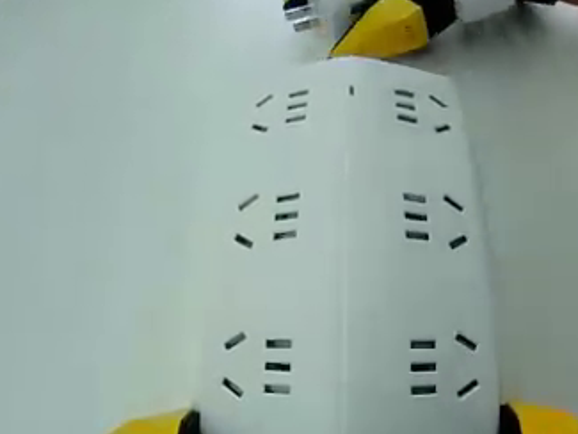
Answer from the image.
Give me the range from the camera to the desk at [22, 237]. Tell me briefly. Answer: Seen from the camera, the desk at [22, 237] lies at a depth of 169 mm.
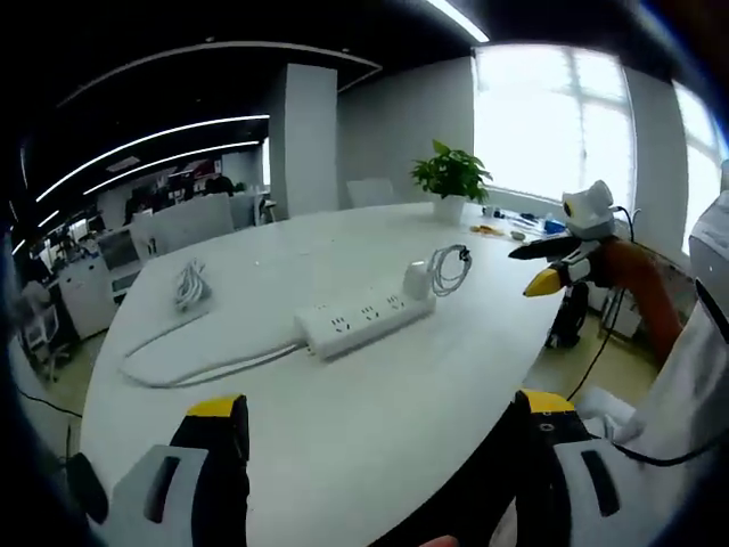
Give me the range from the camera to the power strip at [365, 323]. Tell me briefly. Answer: Seen from the camera, the power strip at [365, 323] lies at a depth of 310 mm.
